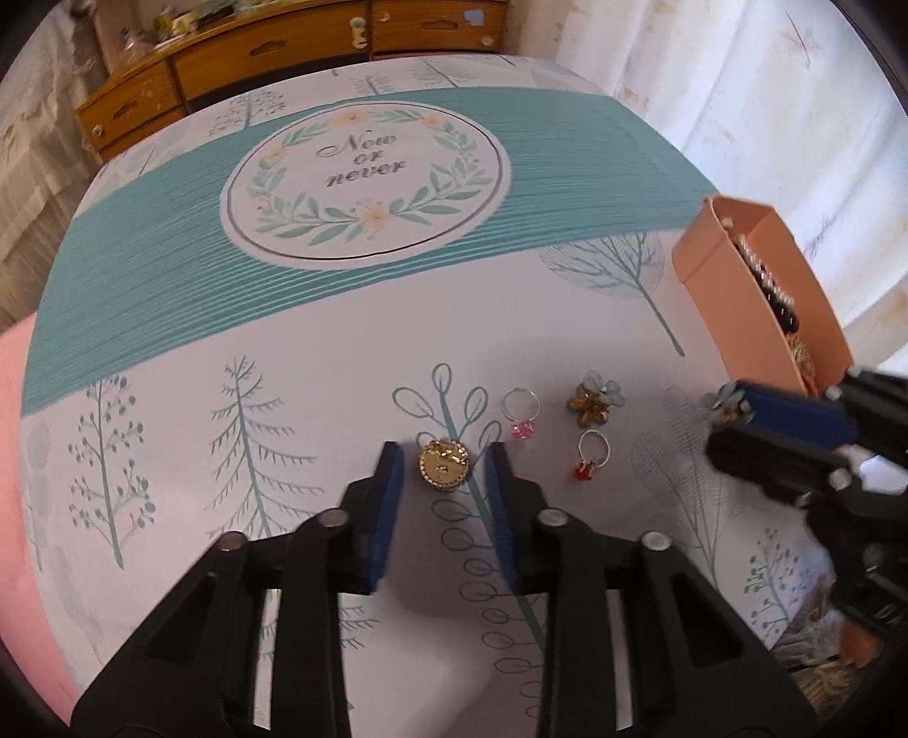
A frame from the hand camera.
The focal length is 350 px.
Sorting detections by x descending, would the blue flower clip come before or after an object sitting exactly at the image centre? before
If a gripper meant to grasp the rightmost of the round gold brooch or the blue flower clip in the image slipped onto the other one, which did it end up grasping? the round gold brooch
